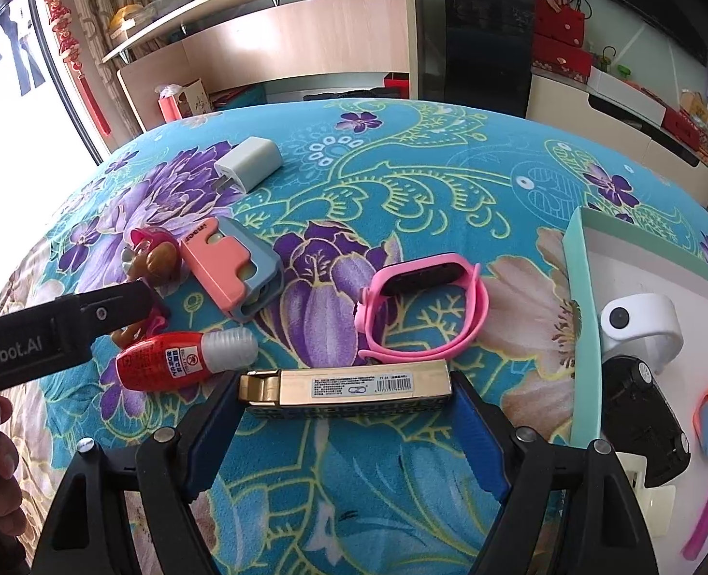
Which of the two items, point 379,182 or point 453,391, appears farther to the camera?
point 379,182

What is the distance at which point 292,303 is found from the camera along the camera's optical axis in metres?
0.150

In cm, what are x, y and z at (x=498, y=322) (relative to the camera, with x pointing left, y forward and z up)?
(-7.0, 13.0, -1.6)

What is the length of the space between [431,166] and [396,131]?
6.0 centimetres

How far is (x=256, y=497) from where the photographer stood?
93 millimetres

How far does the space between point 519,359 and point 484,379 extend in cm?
2.1

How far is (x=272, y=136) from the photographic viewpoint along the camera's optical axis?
10.16 inches

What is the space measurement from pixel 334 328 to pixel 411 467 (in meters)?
0.073

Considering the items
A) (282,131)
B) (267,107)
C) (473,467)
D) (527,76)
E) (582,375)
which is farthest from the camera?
(527,76)

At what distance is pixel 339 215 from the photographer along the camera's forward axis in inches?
7.21

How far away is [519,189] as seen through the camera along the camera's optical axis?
18.2cm

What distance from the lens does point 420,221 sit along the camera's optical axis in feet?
0.568

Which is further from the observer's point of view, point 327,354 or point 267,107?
point 267,107

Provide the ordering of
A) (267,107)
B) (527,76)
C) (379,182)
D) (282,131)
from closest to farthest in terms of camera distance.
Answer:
(379,182) → (282,131) → (267,107) → (527,76)

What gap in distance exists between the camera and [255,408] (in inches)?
3.97

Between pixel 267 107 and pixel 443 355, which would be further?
pixel 267 107

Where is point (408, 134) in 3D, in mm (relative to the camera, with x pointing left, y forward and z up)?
(-48, 228, 131)

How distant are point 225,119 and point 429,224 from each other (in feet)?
1.033

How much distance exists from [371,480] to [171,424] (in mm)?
96

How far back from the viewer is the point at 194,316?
0.149 m

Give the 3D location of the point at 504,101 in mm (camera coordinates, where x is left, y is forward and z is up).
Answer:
(-579, 858, 708)

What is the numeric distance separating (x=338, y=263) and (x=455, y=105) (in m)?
0.238

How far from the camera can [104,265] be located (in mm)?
184
